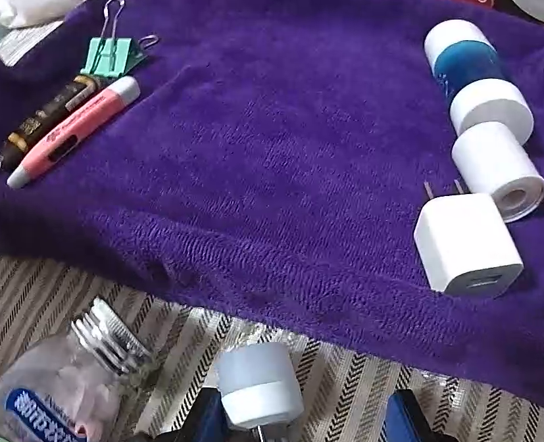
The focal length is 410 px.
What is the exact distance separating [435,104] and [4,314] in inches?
8.98

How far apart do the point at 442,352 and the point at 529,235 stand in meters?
0.07

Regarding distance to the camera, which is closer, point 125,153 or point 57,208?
point 57,208

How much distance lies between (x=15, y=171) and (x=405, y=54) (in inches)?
8.86

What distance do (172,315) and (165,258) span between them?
0.03 meters

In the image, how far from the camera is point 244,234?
0.15m

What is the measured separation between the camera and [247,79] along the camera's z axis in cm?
21.4

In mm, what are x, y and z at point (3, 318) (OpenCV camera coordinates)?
(-122, 37, 149)

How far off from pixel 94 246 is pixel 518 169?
5.94 inches

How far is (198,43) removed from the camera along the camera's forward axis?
0.814 ft

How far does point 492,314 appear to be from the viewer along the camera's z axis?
0.292ft

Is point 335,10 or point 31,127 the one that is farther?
point 335,10

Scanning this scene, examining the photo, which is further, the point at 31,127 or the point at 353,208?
the point at 31,127

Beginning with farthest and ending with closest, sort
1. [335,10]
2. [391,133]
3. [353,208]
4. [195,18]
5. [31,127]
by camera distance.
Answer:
[195,18] > [335,10] > [31,127] > [391,133] > [353,208]

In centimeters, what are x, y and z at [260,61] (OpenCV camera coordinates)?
(-0.8, -9.4, 22.5)

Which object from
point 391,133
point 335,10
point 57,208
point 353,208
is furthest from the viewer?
point 335,10

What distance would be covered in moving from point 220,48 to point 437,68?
132 mm

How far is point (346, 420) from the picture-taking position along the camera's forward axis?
11.2cm

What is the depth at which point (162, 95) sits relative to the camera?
214mm

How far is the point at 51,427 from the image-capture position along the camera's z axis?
0.315ft

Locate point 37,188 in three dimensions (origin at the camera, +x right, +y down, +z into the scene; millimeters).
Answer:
(-123, -22, 187)

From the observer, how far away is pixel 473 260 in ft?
0.35

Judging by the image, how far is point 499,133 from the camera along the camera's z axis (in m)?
0.14
